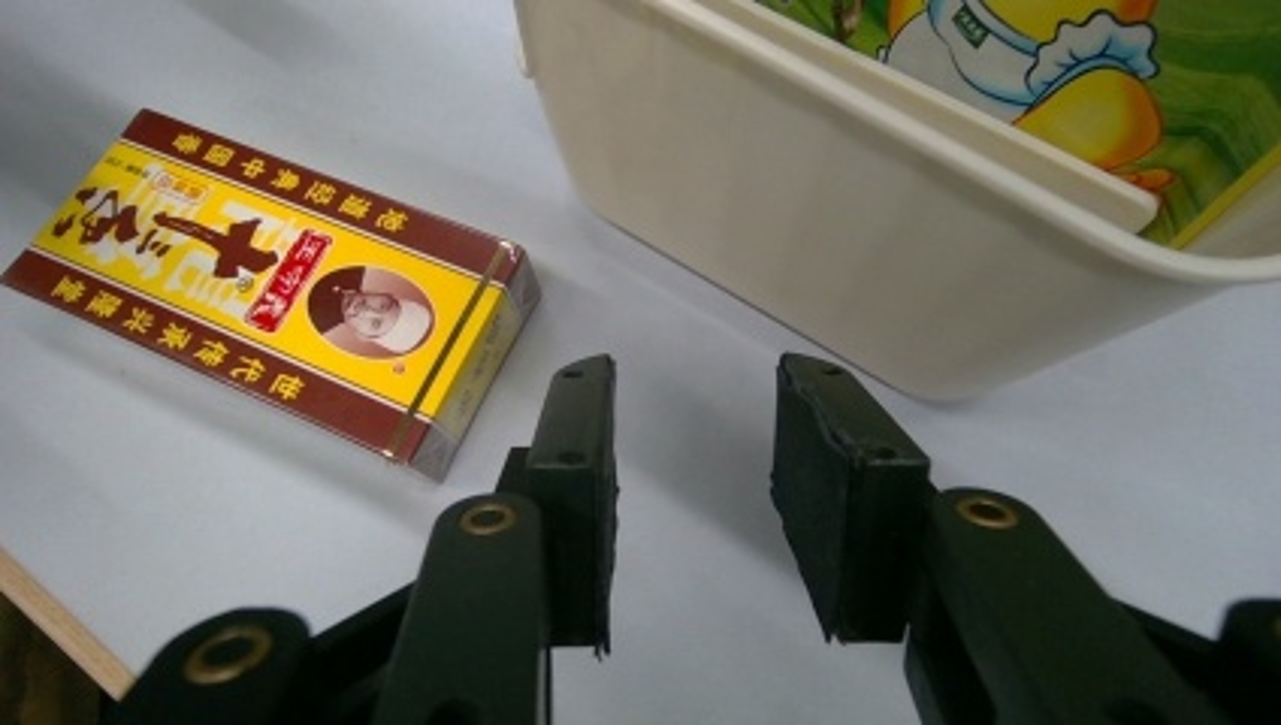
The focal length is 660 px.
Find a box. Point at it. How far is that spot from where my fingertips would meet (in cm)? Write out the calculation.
Where the fingertips would meet: at (691, 401), depth ~ 11.2 cm
Box: at (321, 294), depth ~ 15.8 cm
Forward = object depth - fingertip depth = 15.8 - 11.2 = 4.6 cm
Right of the fingertips ~ -8.6 cm
Down from the fingertips ~ -2.3 cm
Total distance = sqrt(forward**2 + right**2 + down**2) = sqrt(4.6**2 + (-8.6)**2 + (-2.3)**2) = 10.0 cm
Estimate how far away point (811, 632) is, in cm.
15.2
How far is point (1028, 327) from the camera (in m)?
0.108
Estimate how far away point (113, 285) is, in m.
0.161
